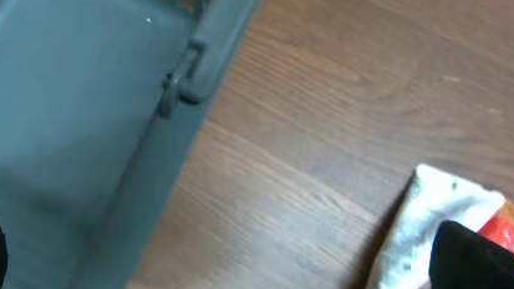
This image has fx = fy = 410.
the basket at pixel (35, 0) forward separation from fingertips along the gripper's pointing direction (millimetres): 354
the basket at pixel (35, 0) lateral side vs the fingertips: left
